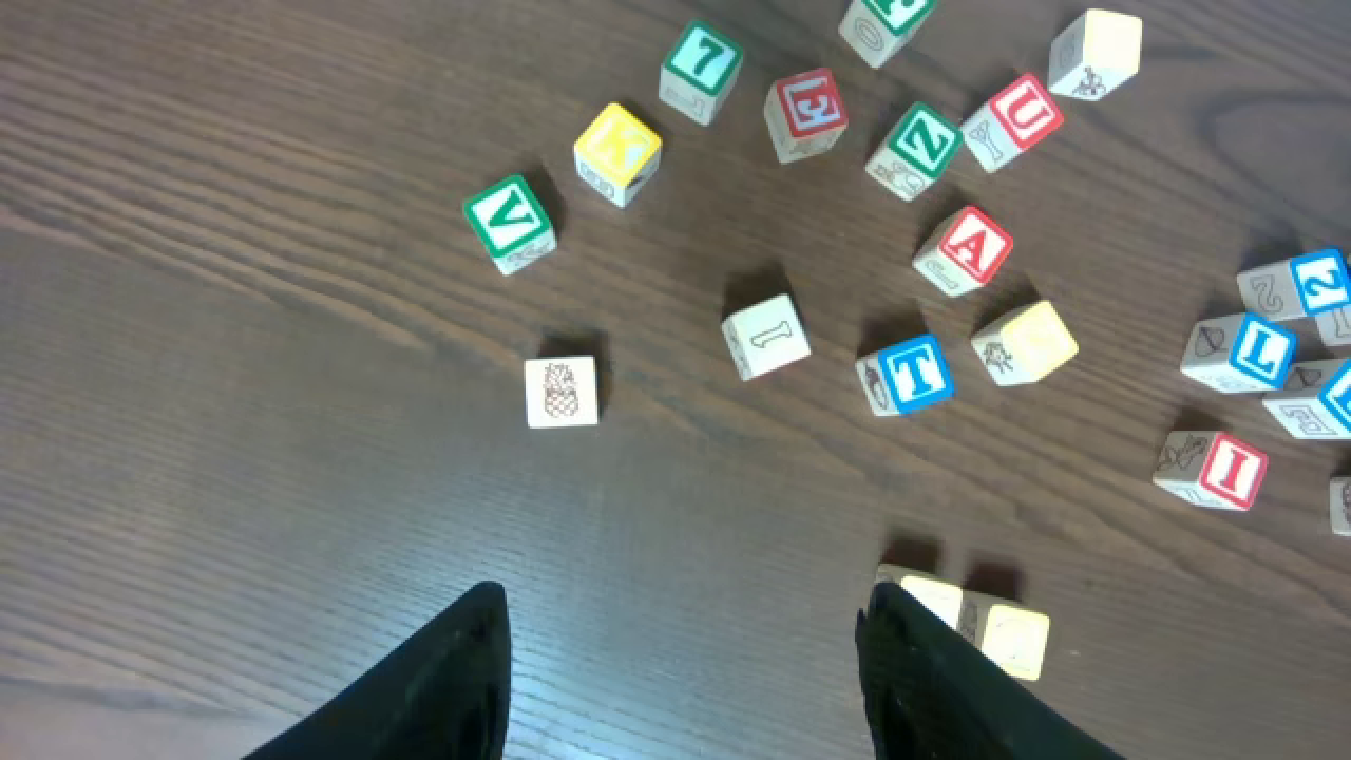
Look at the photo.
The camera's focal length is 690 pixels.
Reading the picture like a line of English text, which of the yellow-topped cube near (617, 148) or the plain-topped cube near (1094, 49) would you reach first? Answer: the yellow-topped cube
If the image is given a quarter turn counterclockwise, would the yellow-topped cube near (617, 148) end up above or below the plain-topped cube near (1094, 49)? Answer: below
